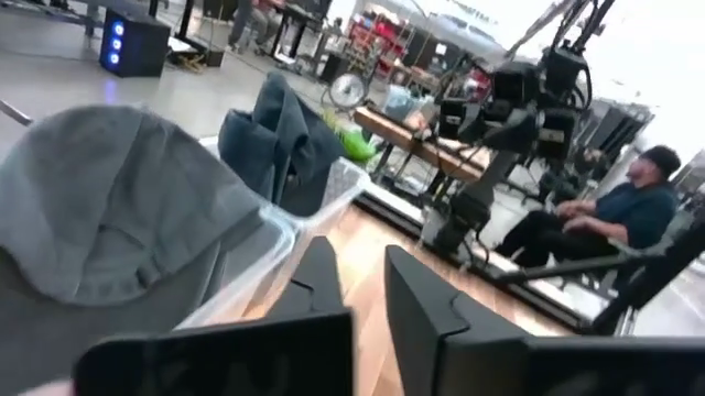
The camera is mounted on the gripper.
Of the spot at <138, 127> and the spot at <51, 283>, the more remote from the camera is the spot at <138, 127>.
Along the camera's viewing axis, the spot at <154, 377> is 40 mm out.
When the spot at <132, 81> and the spot at <473, 201> are compared by camera distance, the farther is the spot at <132, 81>.
Comparing the spot at <180, 58> and the spot at <659, 281>, the smaller distance from the camera belongs to the spot at <659, 281>.
Measured point to point, the spot at <659, 281> and the spot at <138, 127> are 909 mm apart.
Straight-line distance, the spot at <180, 58> to the spot at <132, 81>: 790 mm.
The spot at <473, 201> and the spot at <154, 377> are 780 mm apart.
